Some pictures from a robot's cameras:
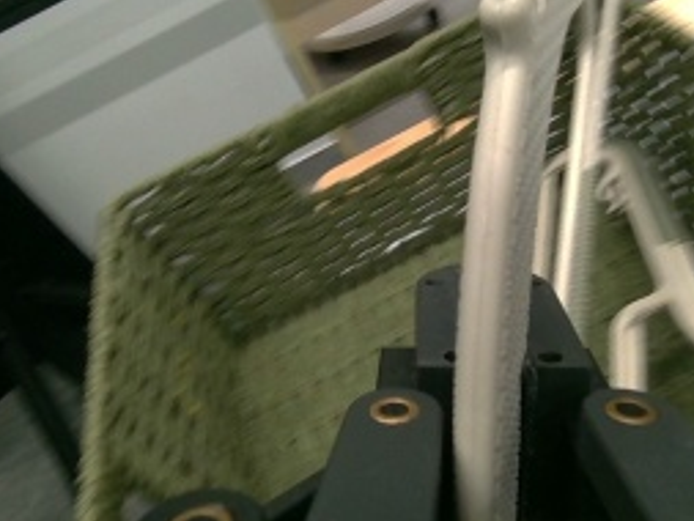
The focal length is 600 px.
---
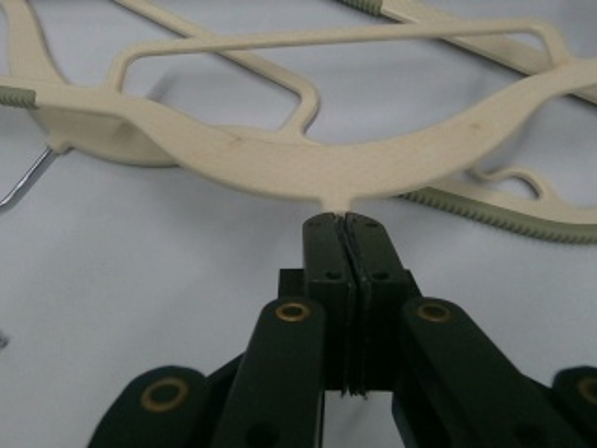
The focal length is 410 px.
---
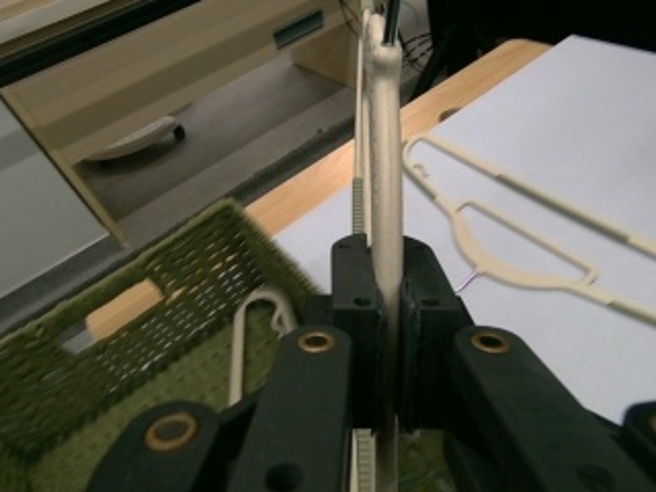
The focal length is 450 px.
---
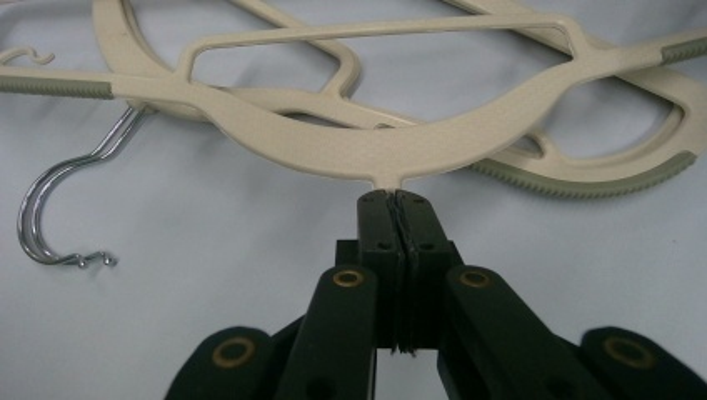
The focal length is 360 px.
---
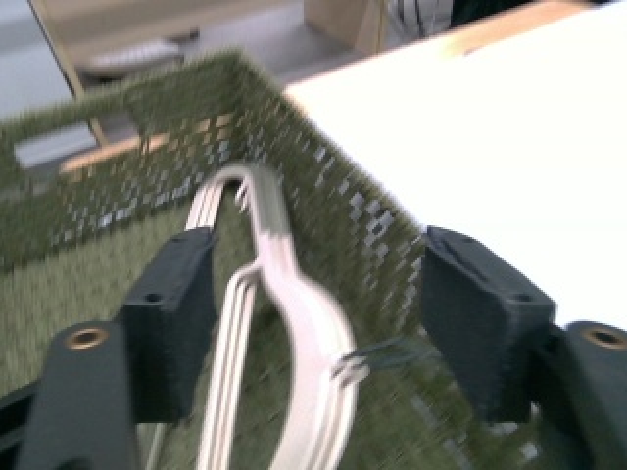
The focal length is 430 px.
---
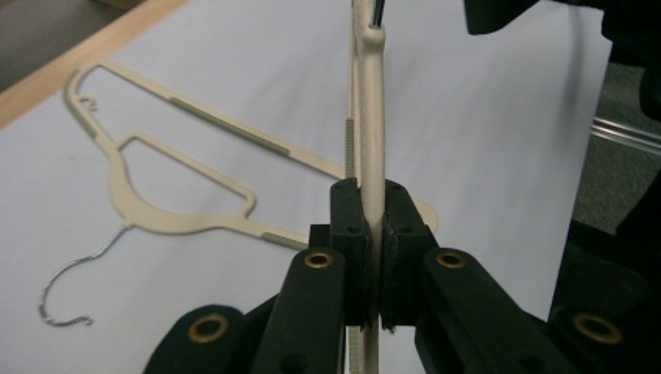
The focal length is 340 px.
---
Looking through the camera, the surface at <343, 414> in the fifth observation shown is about 18.0 cm away.
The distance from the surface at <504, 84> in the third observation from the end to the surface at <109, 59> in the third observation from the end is 18.4 cm.
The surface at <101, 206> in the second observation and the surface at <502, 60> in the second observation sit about 16.1 cm from each other.
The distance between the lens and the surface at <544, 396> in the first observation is 7.7 cm.
